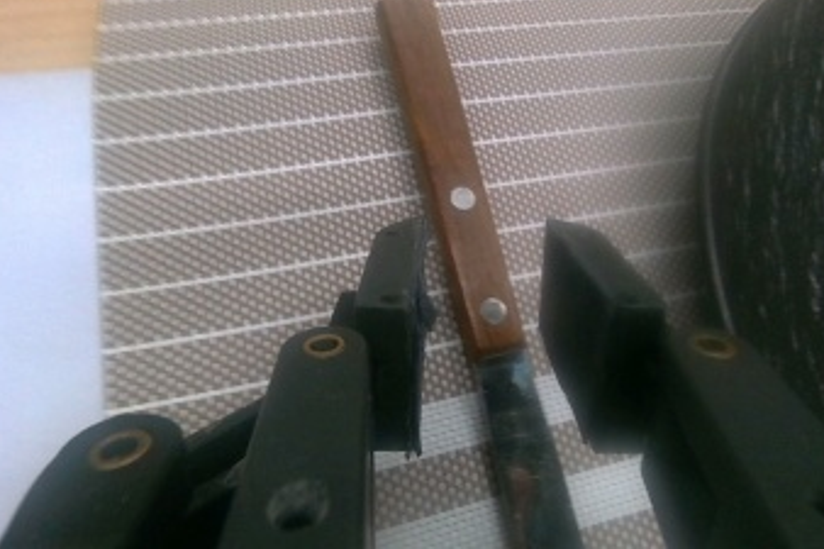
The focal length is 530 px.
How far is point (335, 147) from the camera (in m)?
0.135
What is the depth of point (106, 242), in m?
0.118
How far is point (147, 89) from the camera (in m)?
0.133
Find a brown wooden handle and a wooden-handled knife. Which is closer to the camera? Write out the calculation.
Brown wooden handle: at (408, 18), depth: about 14.4 cm
Wooden-handled knife: at (527, 464), depth: about 11.0 cm
Depths: 11.0 < 14.4
Answer: wooden-handled knife
